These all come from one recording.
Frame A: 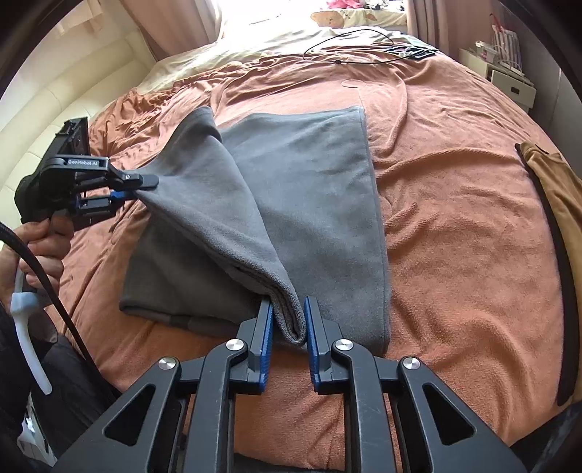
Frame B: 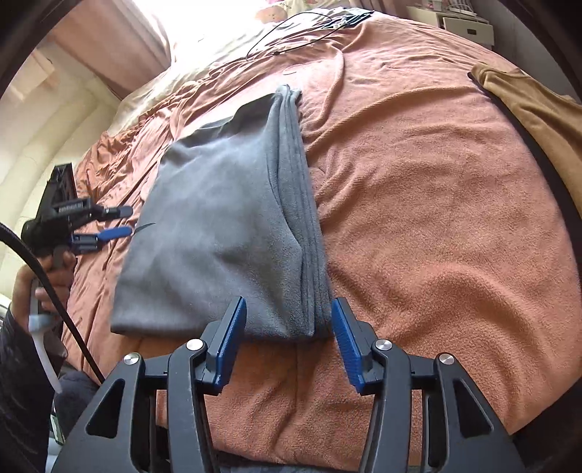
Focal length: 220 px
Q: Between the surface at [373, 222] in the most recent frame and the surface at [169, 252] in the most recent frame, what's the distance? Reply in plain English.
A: Just about 19.3 centimeters.
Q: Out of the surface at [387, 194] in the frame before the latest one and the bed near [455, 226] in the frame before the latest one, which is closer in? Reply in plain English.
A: The bed near [455, 226] in the frame before the latest one is in front.
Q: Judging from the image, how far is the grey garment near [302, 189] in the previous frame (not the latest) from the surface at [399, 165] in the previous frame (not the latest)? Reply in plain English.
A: Straight line: 11.2 centimeters.
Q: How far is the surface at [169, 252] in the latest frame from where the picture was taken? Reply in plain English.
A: 21.5 centimeters.
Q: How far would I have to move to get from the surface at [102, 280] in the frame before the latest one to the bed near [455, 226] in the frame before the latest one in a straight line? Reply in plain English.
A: Estimated: 44.7 centimeters.
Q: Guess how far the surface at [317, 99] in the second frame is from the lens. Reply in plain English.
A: I'd say 28.0 centimeters.
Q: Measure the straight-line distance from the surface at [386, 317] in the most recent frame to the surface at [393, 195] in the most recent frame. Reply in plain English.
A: ~9.7 centimeters
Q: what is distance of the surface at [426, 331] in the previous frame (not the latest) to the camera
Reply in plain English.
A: Its depth is about 15.0 centimeters.
